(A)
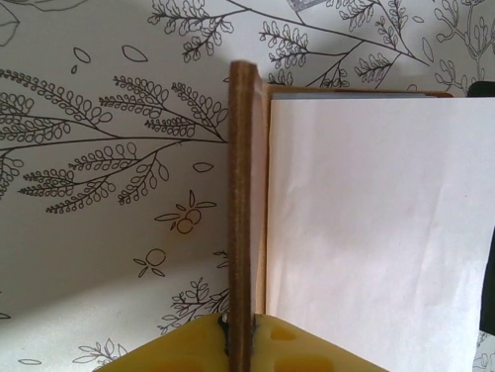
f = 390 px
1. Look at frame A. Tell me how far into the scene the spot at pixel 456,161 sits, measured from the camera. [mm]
Close to 107 millimetres.
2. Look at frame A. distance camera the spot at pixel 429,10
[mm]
Approximately 154 millimetres.
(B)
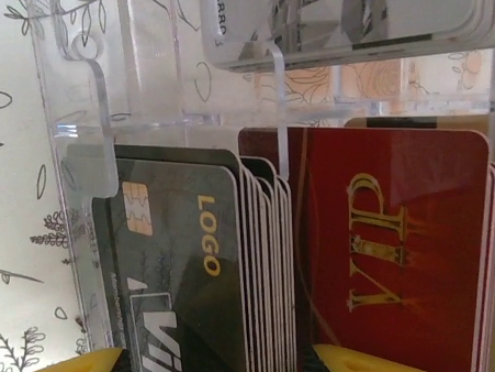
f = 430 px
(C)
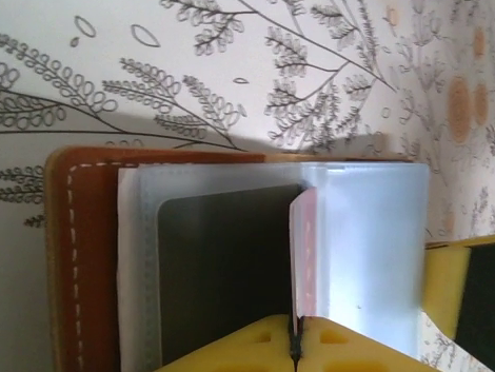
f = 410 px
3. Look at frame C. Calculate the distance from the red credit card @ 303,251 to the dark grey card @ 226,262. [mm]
I get 28 millimetres.
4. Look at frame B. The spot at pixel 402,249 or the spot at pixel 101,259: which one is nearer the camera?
Looks like the spot at pixel 402,249.
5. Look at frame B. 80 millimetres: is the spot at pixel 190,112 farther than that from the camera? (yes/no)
yes
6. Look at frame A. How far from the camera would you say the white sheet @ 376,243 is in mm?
Close to 116 millimetres.
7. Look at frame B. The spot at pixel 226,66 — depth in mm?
Roughly 92 millimetres from the viewpoint.
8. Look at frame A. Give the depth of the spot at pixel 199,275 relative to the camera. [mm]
Depth: 124 millimetres.
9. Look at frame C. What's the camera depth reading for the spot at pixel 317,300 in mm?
Roughly 125 millimetres.
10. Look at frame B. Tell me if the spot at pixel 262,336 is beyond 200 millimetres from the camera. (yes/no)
no
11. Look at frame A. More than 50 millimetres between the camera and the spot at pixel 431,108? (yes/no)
yes
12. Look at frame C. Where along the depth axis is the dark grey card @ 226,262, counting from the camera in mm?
It's roughly 96 millimetres from the lens.
